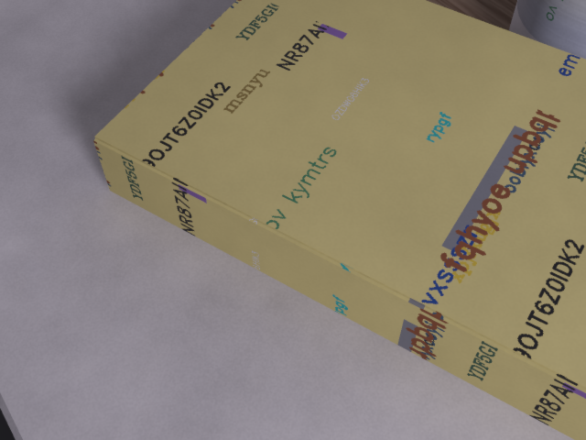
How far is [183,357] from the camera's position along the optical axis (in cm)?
22.5

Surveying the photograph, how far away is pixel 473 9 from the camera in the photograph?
0.320 meters

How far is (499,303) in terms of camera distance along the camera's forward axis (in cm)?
20.4

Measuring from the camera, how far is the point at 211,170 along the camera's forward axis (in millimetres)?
232

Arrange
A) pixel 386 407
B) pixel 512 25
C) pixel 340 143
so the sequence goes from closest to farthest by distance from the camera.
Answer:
pixel 386 407, pixel 340 143, pixel 512 25

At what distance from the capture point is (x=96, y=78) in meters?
0.296

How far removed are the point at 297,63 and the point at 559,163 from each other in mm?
94

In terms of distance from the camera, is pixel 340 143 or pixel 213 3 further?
pixel 213 3

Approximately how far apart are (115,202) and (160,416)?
0.081 metres

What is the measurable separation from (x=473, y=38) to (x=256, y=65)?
0.079 meters

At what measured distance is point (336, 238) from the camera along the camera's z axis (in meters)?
0.217

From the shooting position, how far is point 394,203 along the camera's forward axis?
0.224 m

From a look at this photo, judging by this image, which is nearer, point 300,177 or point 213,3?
point 300,177

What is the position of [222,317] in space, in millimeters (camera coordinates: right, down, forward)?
(-22, 31, 233)

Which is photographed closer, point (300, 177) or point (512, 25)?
point (300, 177)

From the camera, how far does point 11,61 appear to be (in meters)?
0.302

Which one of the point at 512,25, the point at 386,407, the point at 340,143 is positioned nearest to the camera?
the point at 386,407

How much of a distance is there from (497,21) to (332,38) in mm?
88

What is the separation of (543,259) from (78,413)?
141mm

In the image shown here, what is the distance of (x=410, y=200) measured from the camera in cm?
22.5

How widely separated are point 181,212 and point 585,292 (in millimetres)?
125

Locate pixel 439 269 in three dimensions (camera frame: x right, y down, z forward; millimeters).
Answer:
(41, 14, 210)

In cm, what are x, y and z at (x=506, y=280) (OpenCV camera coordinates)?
(6.0, 1.7, 20.8)
